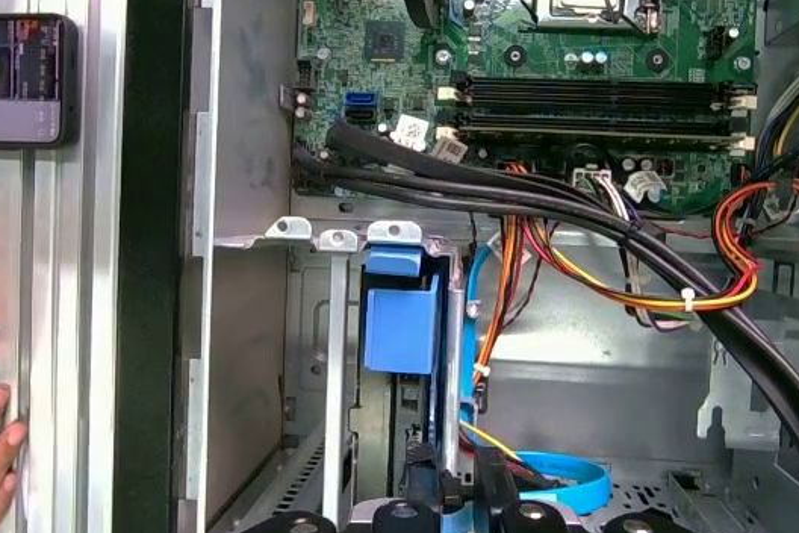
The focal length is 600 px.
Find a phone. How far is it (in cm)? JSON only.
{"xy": [3, 77], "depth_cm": 35.3}
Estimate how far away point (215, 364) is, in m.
0.248
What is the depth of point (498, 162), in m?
0.301
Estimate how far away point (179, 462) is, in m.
0.183
